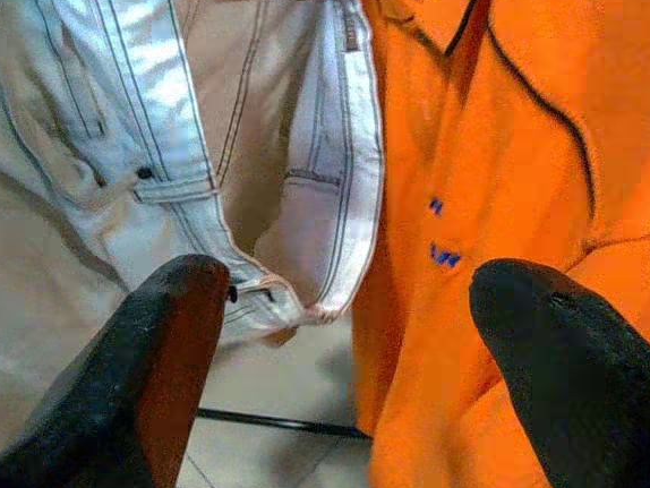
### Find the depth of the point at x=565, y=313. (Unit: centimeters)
7.5 centimeters from the camera.

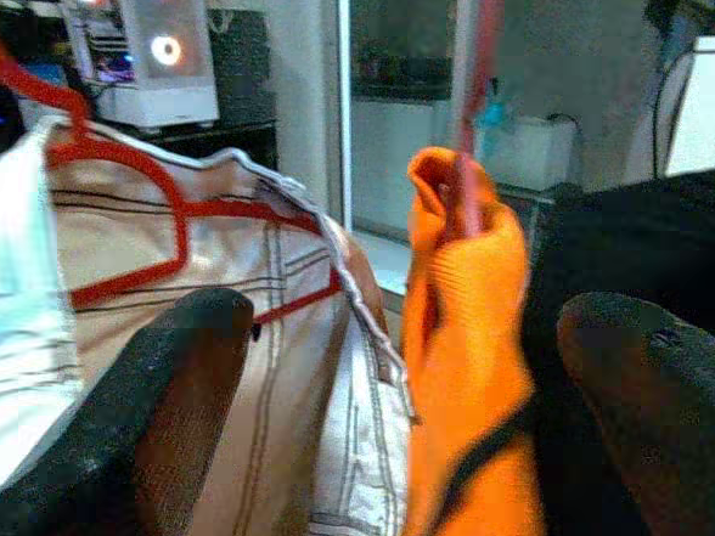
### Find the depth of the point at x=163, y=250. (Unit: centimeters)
21.3 centimeters from the camera.

